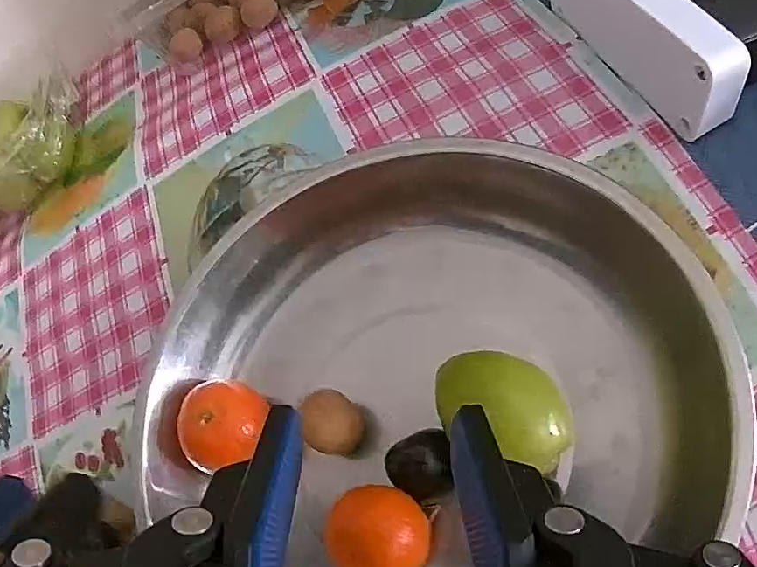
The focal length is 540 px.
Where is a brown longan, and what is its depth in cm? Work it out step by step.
Pixel: (333, 422)
Edges: (327, 389), (343, 456)
Span in pixels = sqrt((343 - 327)^2 + (456 - 389)^2) = 69 px
Actual span: about 2.7 cm
Depth = focal length * actual span / span in pixels = 540 * 2.7 / 69 = 21.1 cm
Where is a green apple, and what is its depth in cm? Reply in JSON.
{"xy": [506, 396], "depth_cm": 16.3}
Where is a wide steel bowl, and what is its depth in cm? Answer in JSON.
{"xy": [707, 295], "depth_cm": 15.2}
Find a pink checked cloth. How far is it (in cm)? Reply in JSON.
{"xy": [462, 68], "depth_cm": 26.3}
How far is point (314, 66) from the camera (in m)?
0.294
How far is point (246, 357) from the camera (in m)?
0.233
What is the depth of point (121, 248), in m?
0.294
